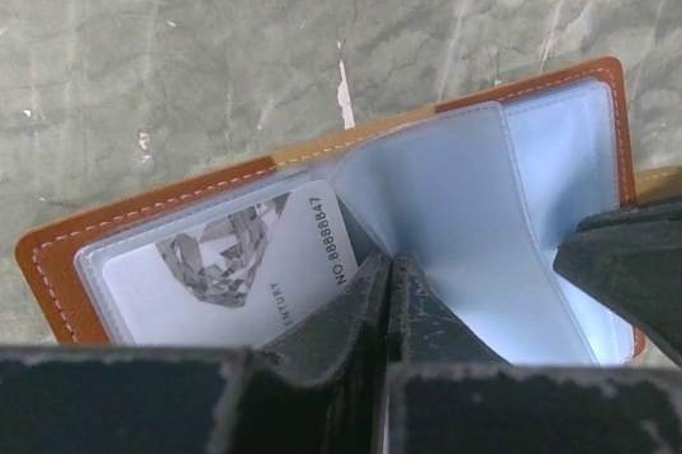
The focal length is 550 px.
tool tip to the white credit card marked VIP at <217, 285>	0.05 meters
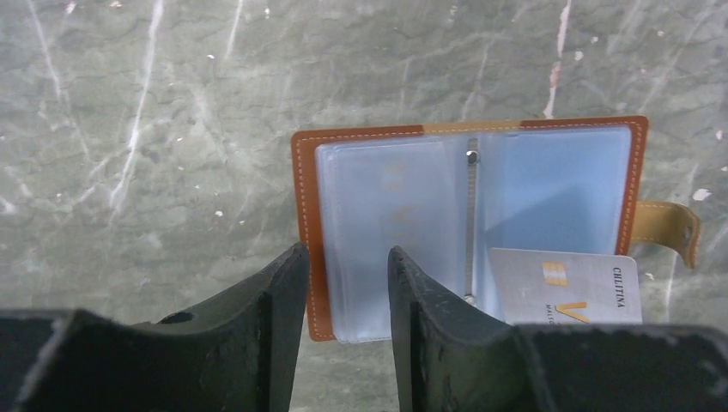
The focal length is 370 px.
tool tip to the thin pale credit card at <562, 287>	0.09 meters
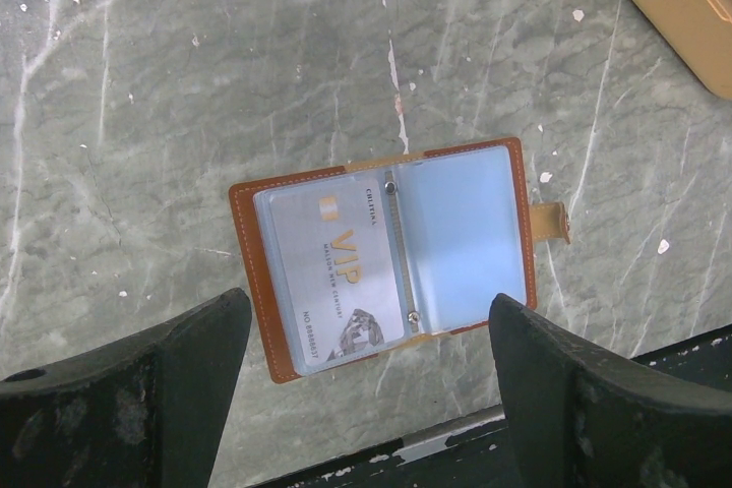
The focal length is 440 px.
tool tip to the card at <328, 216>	0.08 meters
